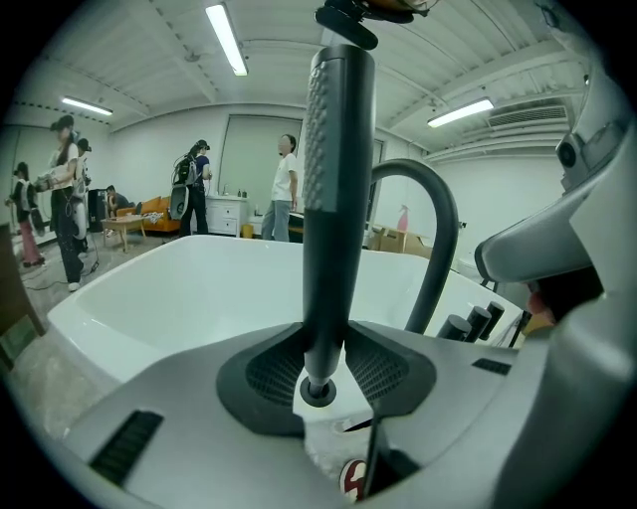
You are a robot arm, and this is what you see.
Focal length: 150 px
depth margin the spot at pixel (207, 153) over the spot at pixel (338, 175) (cm): 208
range to the spot at pixel (423, 143) (cm): 256
the spot at pixel (227, 180) observed depth (cm): 244
the spot at pixel (397, 141) depth value (cm): 265
